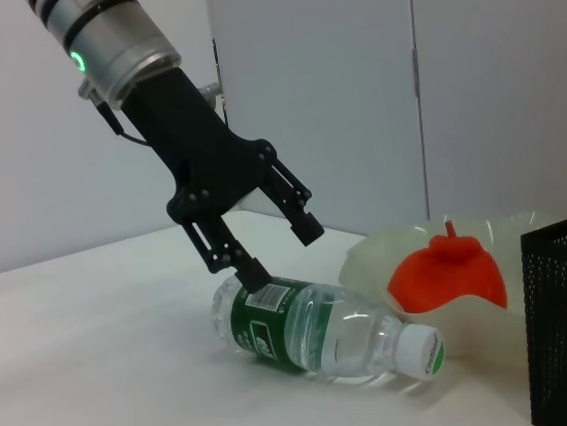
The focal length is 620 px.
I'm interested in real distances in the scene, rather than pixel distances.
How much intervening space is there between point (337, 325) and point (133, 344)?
20.9 centimetres

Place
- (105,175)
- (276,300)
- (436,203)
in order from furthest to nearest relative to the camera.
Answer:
1. (105,175)
2. (436,203)
3. (276,300)

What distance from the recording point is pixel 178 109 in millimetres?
375

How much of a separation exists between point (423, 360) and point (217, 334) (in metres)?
0.17

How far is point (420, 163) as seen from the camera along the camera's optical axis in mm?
649

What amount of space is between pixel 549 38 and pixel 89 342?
45.9cm

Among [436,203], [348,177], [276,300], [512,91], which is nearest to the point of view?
[276,300]

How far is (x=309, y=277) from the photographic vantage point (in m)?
0.64

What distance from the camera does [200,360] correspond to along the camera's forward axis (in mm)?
485

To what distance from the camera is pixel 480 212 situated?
601 millimetres

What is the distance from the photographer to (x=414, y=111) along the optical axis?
2.089 feet

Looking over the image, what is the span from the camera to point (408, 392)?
1.309 feet

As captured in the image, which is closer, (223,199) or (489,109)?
(223,199)

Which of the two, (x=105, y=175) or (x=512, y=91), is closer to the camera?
(x=512, y=91)

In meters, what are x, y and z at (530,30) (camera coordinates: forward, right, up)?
(0.512, 0.201, 0.149)

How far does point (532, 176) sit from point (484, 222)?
0.185 ft

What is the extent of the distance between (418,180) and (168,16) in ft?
1.50

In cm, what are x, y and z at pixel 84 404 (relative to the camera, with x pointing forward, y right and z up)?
(44.2, -13.9, -13.4)

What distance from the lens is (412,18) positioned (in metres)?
0.61

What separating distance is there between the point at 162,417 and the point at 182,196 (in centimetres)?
14.8

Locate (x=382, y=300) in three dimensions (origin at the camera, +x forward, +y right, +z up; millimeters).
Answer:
(420, 67, -59)

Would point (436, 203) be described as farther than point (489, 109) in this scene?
Yes

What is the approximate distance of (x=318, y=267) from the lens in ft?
2.19
